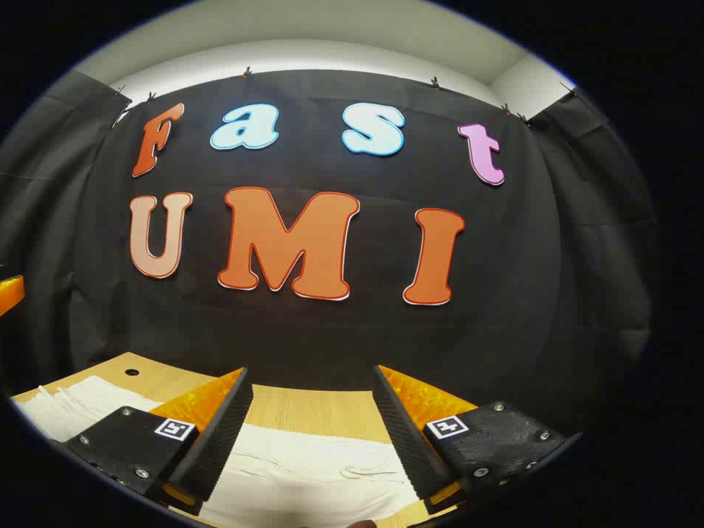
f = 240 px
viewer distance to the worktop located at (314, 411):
54.9 centimetres.
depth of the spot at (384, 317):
64.1 centimetres.
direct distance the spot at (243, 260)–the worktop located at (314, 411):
53.2 centimetres.
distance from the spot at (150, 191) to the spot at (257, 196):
40.6 centimetres.
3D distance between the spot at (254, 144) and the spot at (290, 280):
46.7 centimetres.
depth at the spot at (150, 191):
52.1 centimetres.
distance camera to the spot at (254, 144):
56.1 centimetres.
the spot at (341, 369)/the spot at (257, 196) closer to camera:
The spot at (257, 196).
